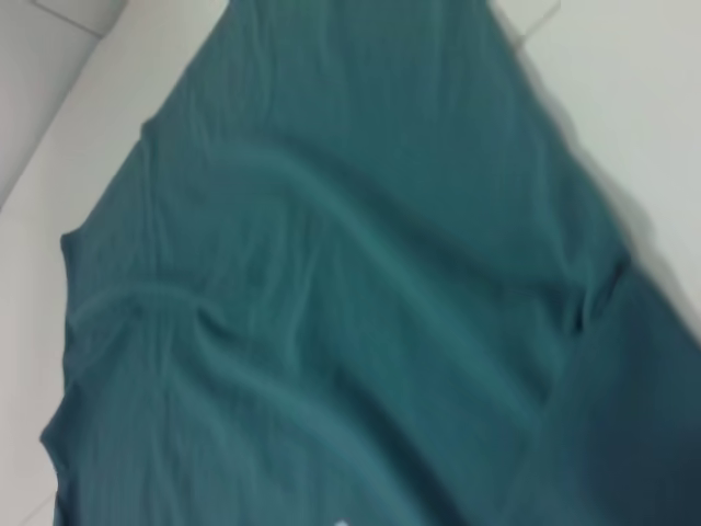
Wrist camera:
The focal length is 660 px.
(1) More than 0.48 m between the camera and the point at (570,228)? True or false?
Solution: false
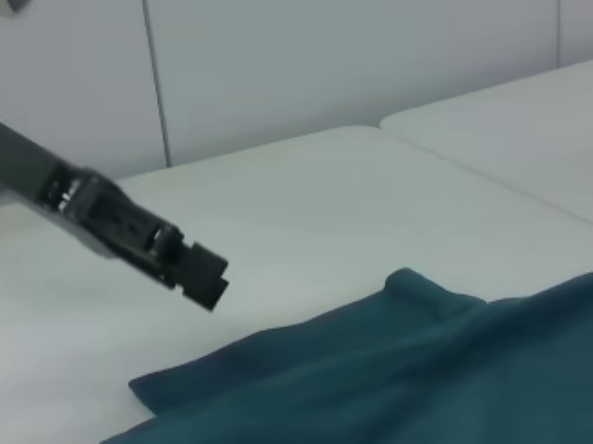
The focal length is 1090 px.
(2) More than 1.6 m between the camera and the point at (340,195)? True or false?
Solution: false
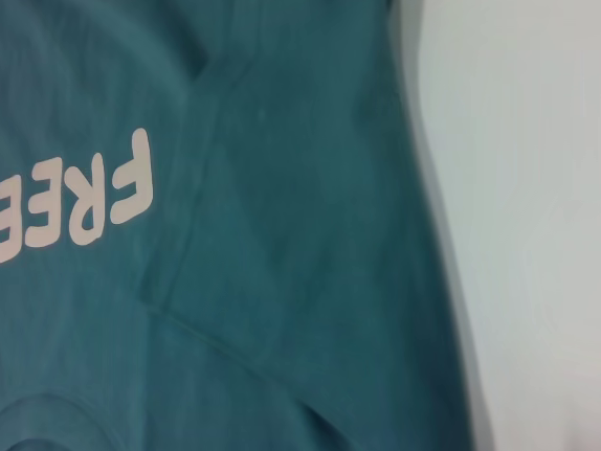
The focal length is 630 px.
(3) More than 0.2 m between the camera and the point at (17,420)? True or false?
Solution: true
